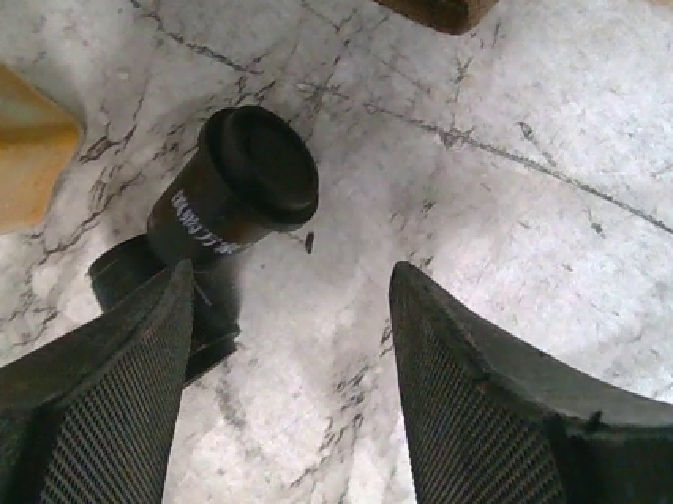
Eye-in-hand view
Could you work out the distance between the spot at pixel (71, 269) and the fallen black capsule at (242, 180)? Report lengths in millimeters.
88 mm

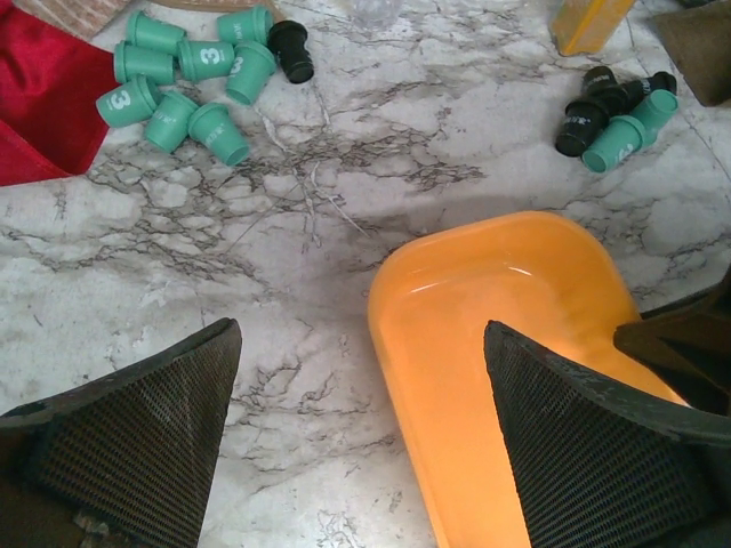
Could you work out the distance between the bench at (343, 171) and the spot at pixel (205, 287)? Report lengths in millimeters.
142 mm

